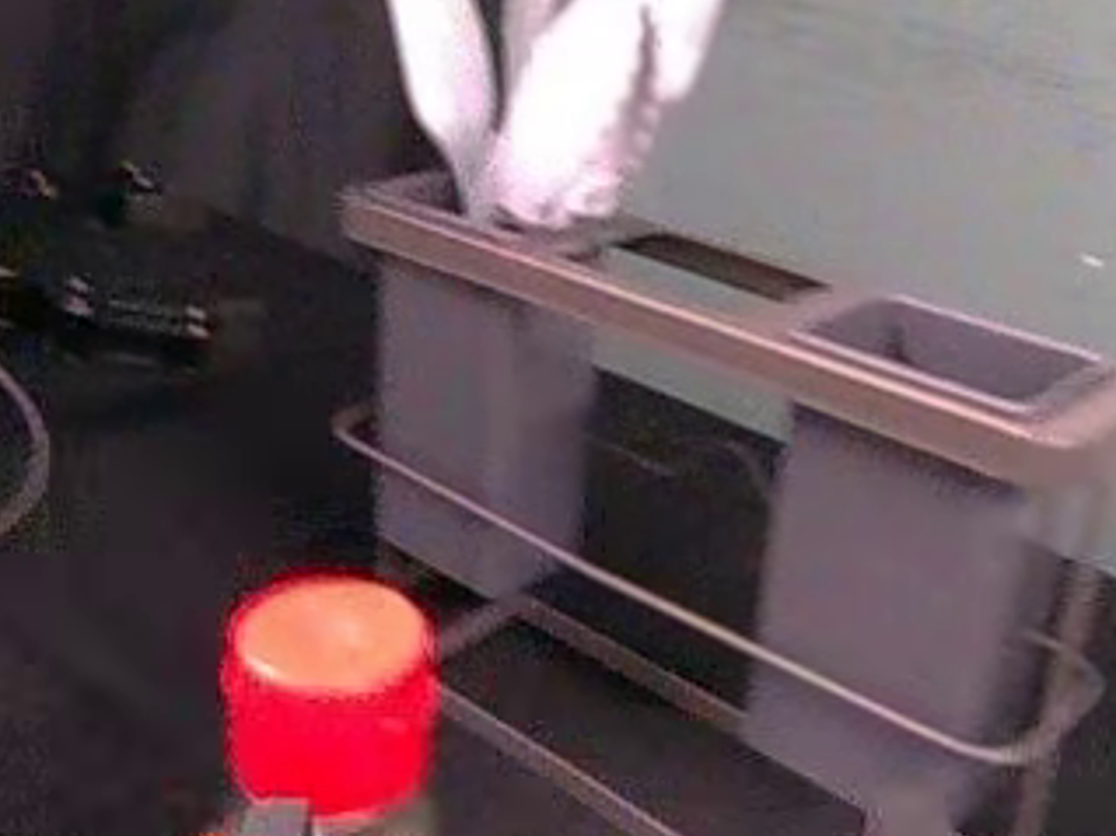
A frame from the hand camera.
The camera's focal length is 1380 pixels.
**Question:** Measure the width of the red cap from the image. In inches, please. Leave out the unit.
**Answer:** 1.2

